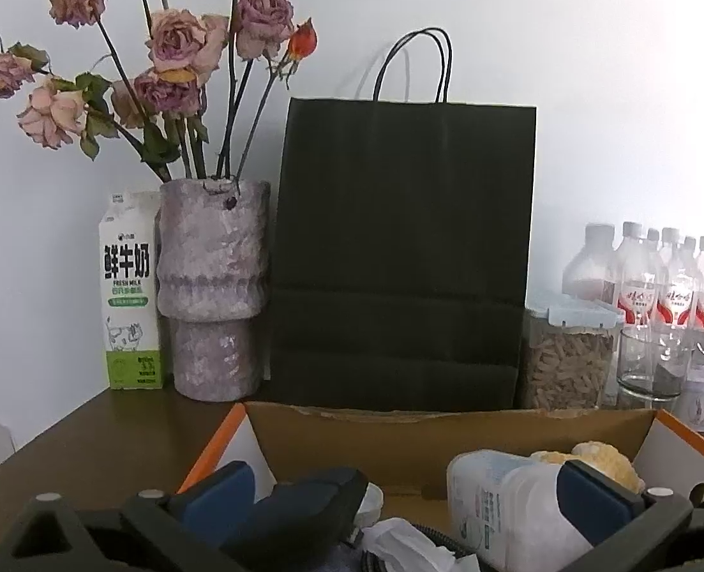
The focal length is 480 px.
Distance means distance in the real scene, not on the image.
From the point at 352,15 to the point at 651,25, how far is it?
0.406 metres

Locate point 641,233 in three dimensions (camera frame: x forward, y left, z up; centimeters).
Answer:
(49.6, -34.4, 7.3)

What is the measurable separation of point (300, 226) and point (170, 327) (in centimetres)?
20.3

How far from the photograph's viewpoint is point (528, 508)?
20.8 cm

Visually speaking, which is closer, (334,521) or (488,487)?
(334,521)

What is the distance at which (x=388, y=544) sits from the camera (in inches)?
7.78

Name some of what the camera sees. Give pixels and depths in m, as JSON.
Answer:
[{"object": "bag", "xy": [405, 251], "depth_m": 0.464}, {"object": "tissue", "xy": [415, 553], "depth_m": 0.193}, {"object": "bottle", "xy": [493, 526], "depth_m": 0.222}]

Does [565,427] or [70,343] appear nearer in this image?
[565,427]

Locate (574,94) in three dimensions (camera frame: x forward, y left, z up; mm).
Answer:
(523, -271, 252)

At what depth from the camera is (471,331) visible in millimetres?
460

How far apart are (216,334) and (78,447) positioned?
0.193 m

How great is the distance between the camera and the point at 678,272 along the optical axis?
0.503 m

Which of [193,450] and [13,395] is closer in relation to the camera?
[193,450]

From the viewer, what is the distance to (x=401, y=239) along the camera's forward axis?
464 millimetres

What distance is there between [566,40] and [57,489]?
0.730 metres

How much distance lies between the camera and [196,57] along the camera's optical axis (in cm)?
37.8

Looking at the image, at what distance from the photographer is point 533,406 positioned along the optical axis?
47.2 centimetres

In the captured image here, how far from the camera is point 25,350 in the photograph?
663mm
